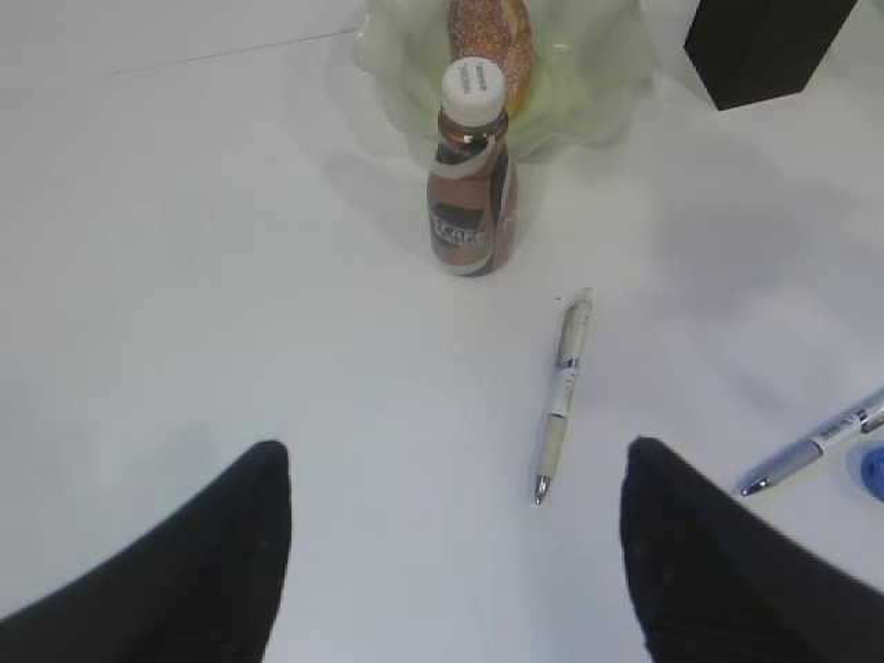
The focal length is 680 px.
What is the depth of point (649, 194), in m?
0.497
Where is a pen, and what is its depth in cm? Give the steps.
Pixel: (575, 323)
Edges: (539, 504), (581, 291)
Size in the image = √((581 − 539)² + (504 − 291)²) = 217 px
True size ≈ 14.6 cm
Distance = focal length × true size / size in the image = 680 × 14.6 / 217 = 45.8 cm
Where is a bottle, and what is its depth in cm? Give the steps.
Pixel: (471, 187)
Edges: (432, 163), (513, 169)
Size in the image = √((513 − 432)² + (169 − 163)²) = 81 px
True size ≈ 4.7 cm
Distance = focal length × true size / size in the image = 680 × 4.7 / 81 = 39.5 cm
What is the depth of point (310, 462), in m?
0.422
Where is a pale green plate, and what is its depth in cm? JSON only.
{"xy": [594, 51], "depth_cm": 53.1}
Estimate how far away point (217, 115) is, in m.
0.541
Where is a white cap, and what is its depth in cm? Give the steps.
Pixel: (474, 86)
Edges: (473, 57), (473, 126)
Size in the image = 126 − 57 = 69 px
True size ≈ 3.4 cm
Distance = focal length × true size / size in the image = 680 × 3.4 / 69 = 33.5 cm
